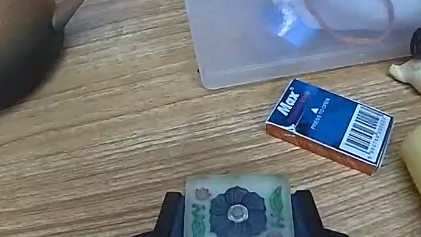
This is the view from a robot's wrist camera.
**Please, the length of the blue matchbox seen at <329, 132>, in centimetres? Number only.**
5

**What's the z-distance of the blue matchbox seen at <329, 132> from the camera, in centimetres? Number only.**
14

